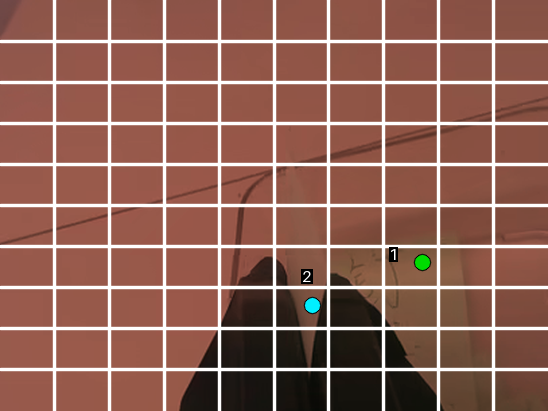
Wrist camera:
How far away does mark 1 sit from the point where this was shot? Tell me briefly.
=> 0.20m, roughly.
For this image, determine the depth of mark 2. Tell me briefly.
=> About 0.07m from the camera.
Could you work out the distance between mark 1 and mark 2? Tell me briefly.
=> approx 0.14m
